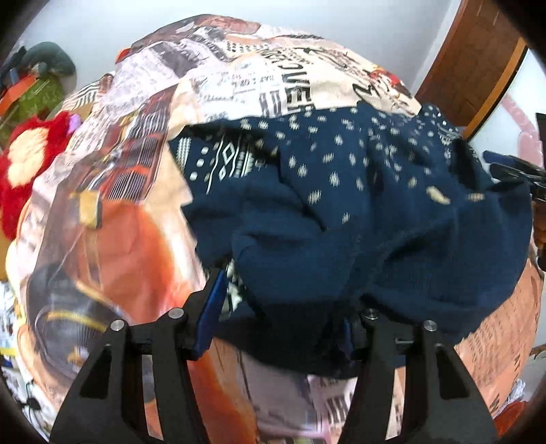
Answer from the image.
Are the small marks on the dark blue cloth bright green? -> No, the small marks on the dark blue cloth are white or cream.
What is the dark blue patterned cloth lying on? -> A colourful printed fabric
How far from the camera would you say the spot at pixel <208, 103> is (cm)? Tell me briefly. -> 26.0 centimeters, roughly.
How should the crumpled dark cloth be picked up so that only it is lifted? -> Pinch a raised fold gently
